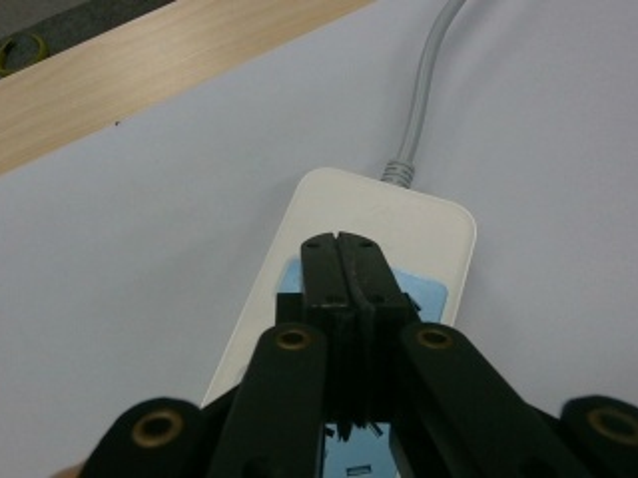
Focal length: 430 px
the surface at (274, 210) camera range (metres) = 0.20
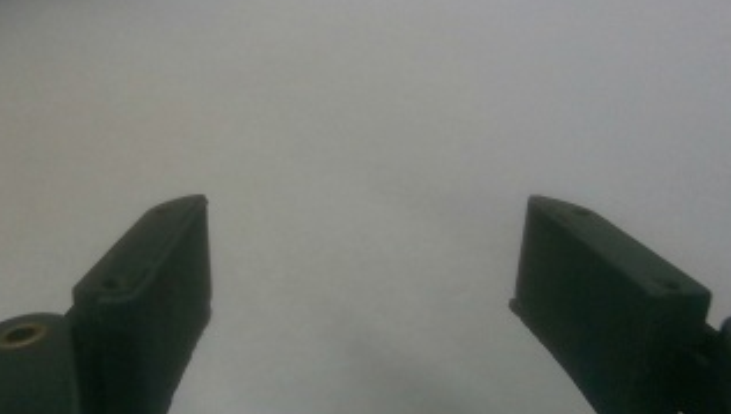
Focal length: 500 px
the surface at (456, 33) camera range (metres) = 0.26
